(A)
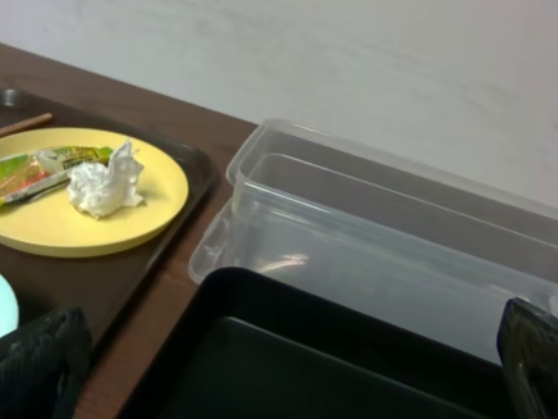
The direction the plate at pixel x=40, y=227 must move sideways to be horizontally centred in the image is right.
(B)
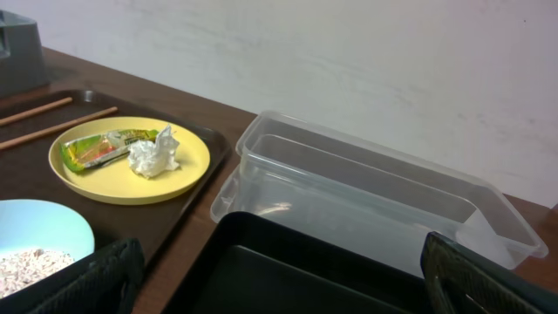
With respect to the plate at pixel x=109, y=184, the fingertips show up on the right side of the frame.
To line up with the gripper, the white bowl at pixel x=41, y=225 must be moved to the right in this image.
